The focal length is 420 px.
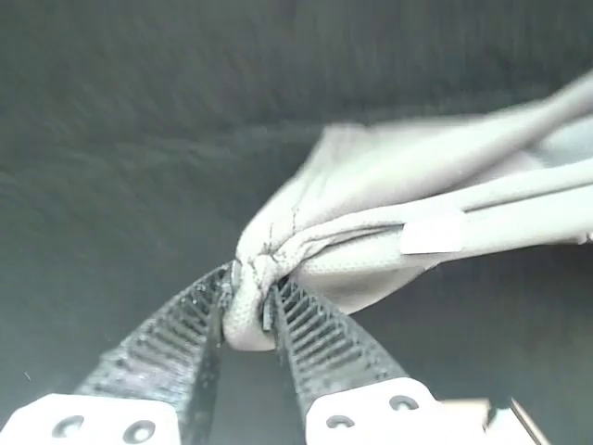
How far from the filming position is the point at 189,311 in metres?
0.111

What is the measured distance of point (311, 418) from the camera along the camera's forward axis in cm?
7.5

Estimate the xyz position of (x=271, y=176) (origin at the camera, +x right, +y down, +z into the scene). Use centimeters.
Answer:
(-1.6, -2.9, 27.7)

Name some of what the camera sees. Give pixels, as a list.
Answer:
- shirt (389, 218)

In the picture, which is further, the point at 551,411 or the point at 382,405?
the point at 551,411

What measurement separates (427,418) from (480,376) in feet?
0.724

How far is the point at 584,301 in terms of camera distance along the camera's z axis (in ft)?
0.802

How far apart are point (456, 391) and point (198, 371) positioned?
228 mm

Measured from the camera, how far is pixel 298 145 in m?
0.272

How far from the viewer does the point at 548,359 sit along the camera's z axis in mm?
253

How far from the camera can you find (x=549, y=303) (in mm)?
249

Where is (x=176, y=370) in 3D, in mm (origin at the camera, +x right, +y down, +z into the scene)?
(-26, 32, 90)

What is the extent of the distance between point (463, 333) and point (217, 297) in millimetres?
197

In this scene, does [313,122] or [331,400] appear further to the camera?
[313,122]

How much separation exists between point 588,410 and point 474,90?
0.666 feet

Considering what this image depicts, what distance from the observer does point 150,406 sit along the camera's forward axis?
0.074 meters

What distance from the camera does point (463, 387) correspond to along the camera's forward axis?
26.7 centimetres
